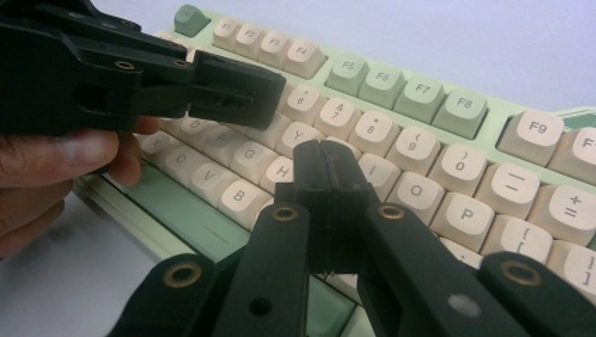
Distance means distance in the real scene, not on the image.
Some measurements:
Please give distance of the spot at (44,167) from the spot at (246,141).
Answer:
Approximately 7.6 centimeters.
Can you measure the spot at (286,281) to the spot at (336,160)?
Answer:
Approximately 4.4 centimeters.
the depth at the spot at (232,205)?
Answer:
Approximately 12.7 centimeters.
